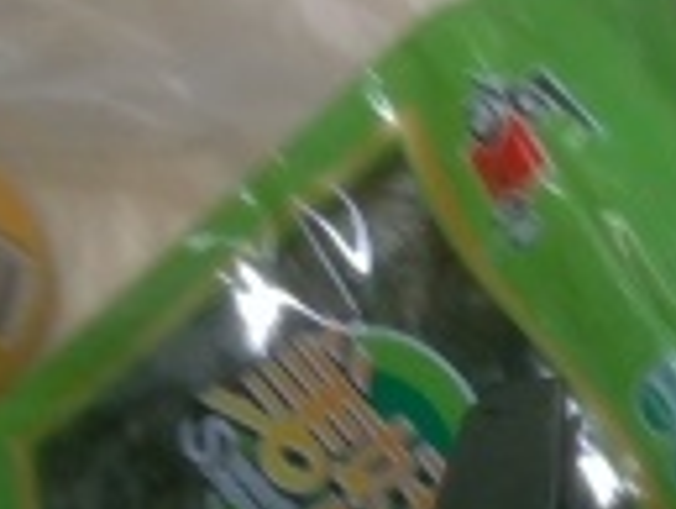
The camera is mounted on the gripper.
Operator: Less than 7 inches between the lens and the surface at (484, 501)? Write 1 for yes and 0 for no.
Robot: 1
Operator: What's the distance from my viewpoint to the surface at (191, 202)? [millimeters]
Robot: Somewhere near 242 millimeters.
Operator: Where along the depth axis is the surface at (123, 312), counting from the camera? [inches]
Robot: 8.1 inches.
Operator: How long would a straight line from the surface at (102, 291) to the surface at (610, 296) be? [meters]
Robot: 0.116 meters or so.
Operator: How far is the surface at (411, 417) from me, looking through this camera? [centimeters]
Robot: Looks like 17.7 centimeters.
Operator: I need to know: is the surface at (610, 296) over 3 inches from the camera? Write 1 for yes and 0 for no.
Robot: 1
